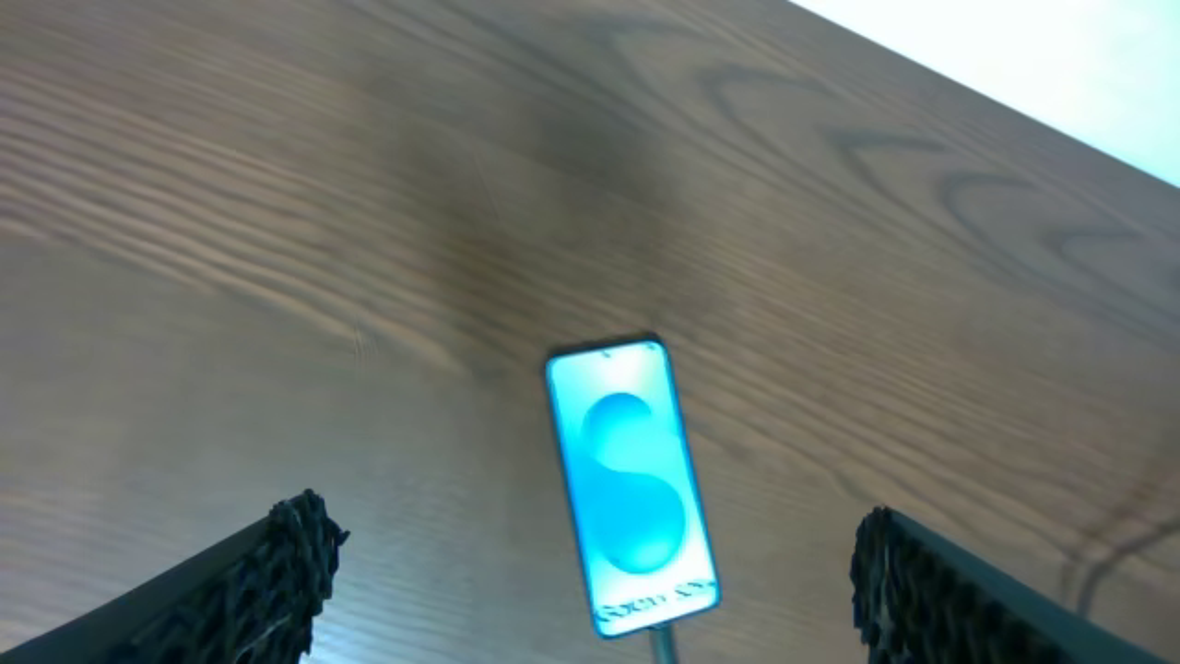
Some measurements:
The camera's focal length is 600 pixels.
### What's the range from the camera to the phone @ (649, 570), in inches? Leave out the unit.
13

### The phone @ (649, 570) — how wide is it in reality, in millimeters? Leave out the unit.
74

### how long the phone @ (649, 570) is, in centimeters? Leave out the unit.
16

